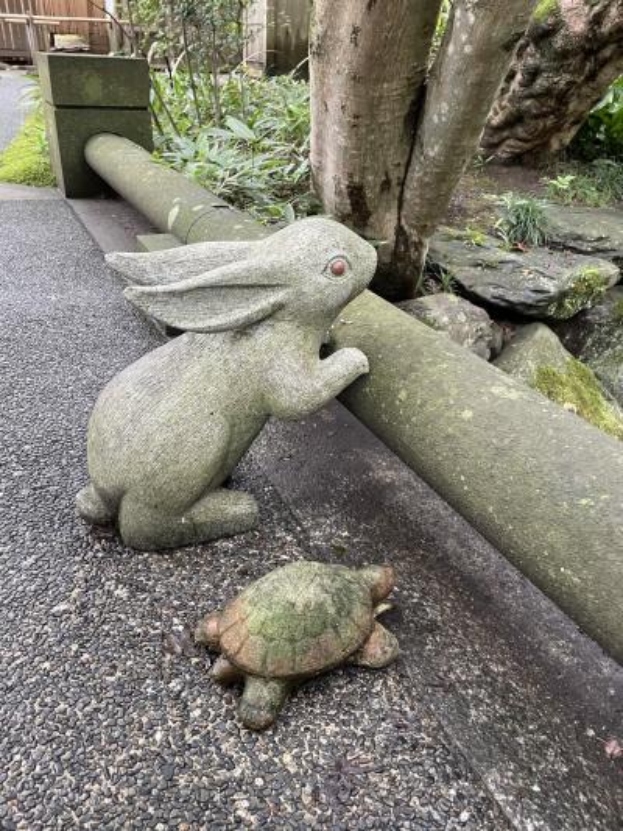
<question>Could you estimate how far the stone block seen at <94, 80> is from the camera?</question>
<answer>approximately 2.92m</answer>
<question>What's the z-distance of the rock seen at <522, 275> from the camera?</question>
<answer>approximately 2.39m</answer>
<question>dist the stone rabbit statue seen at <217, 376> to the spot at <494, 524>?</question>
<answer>approximately 0.46m</answer>
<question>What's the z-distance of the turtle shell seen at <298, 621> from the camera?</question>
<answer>approximately 1.27m</answer>
